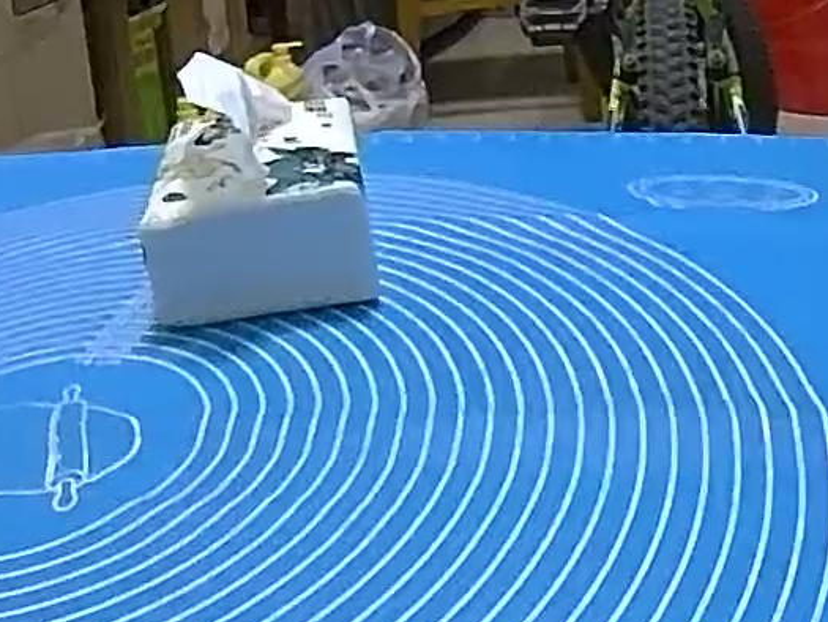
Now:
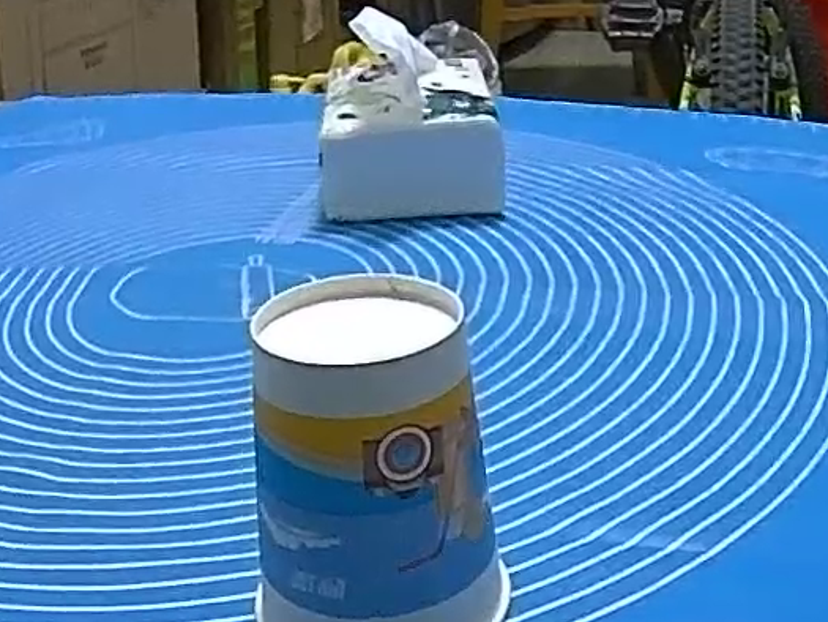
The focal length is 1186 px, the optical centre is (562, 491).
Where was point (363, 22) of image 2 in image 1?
[191, 72]
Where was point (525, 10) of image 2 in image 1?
[447, 2]
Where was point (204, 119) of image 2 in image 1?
[48, 186]
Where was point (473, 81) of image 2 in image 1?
[336, 130]
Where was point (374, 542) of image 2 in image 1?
out of view
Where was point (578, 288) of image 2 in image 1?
[465, 410]
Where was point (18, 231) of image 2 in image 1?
out of view
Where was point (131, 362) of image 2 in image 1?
out of view
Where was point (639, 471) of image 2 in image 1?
out of view
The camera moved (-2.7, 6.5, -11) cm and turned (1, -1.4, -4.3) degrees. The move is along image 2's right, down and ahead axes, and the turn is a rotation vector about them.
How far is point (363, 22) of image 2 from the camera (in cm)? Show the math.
Same point in image 1: (191, 72)
Lens distortion: too large to triangulate
Depth: about 56.6 cm
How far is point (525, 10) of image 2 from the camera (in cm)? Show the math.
Same point in image 1: (447, 2)
Lens distortion: too large to triangulate
Depth: about 227.0 cm
